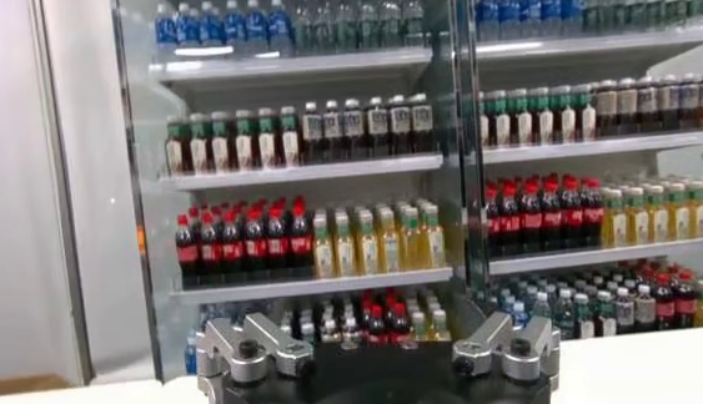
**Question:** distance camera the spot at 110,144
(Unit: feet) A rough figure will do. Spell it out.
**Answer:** Six feet

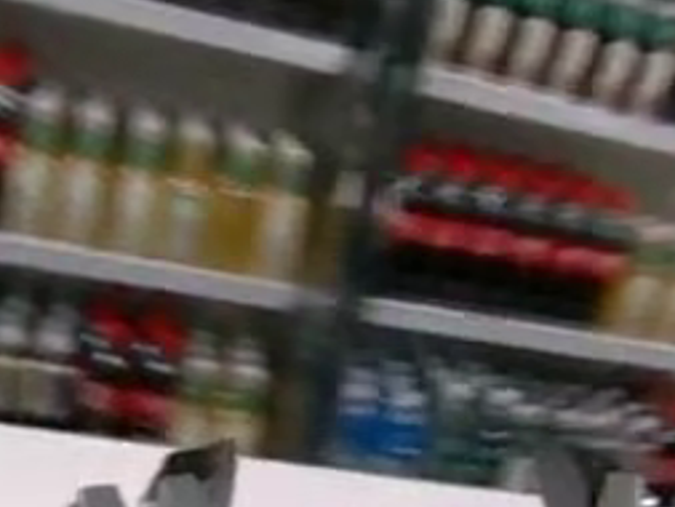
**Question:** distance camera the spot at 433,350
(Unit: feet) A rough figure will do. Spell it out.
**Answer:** Five feet

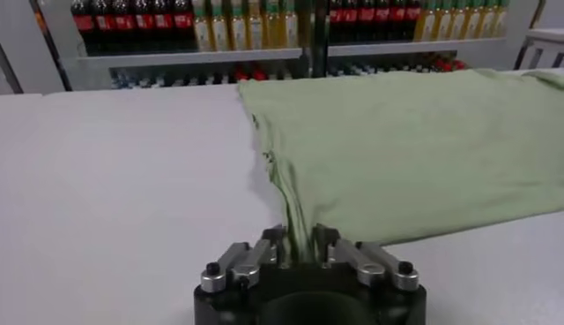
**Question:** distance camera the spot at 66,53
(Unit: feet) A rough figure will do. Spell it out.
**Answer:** Four feet

